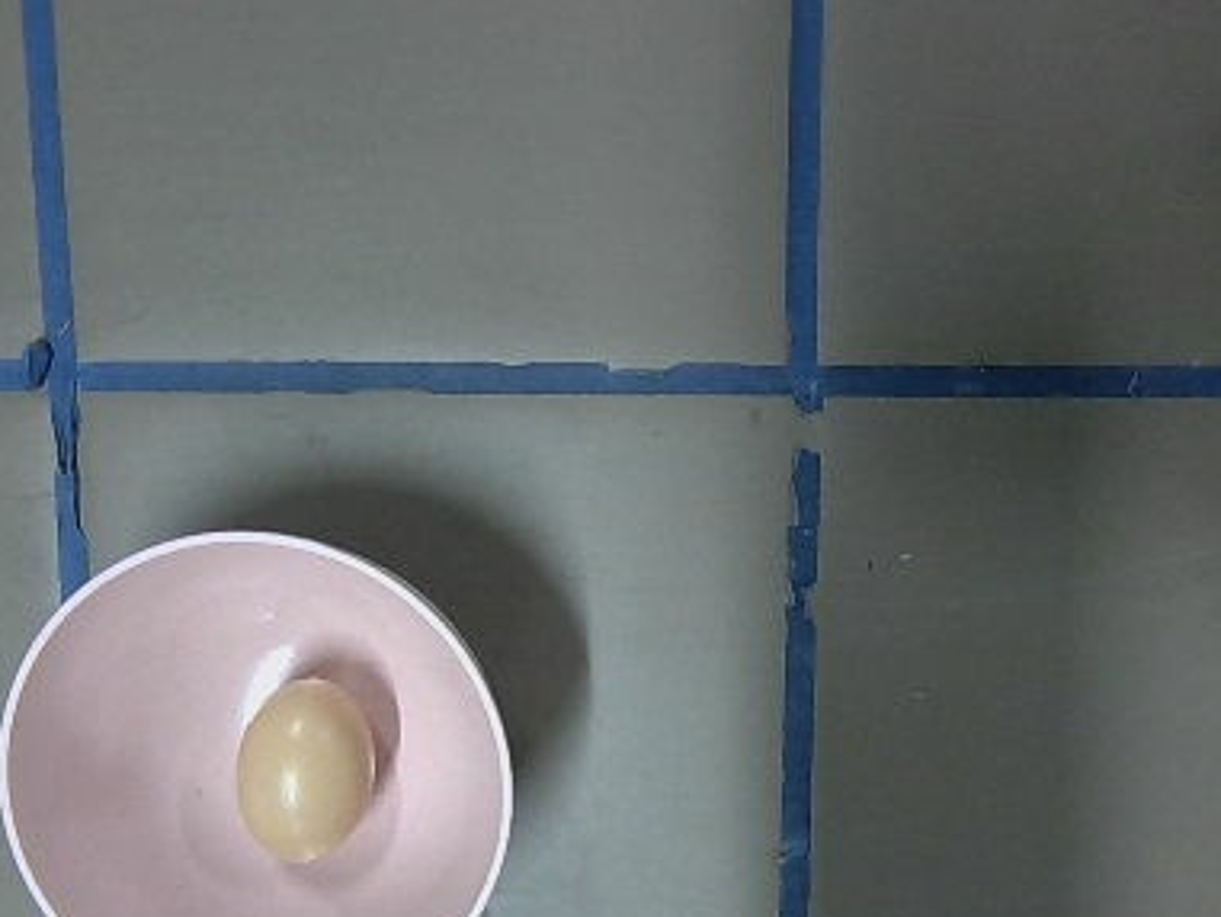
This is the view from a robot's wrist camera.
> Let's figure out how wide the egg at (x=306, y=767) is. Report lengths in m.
0.042 metres
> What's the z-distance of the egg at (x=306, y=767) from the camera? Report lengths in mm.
458 millimetres
